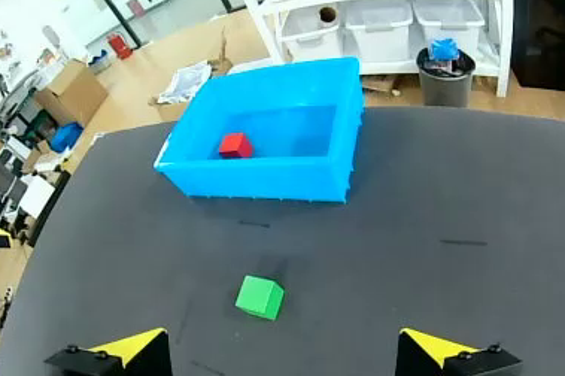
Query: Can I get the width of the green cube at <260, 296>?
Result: 4.0 cm
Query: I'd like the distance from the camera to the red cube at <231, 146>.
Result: 37.5 cm
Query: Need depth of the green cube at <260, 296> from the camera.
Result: 26.6 cm
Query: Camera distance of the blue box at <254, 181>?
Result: 32.4 cm
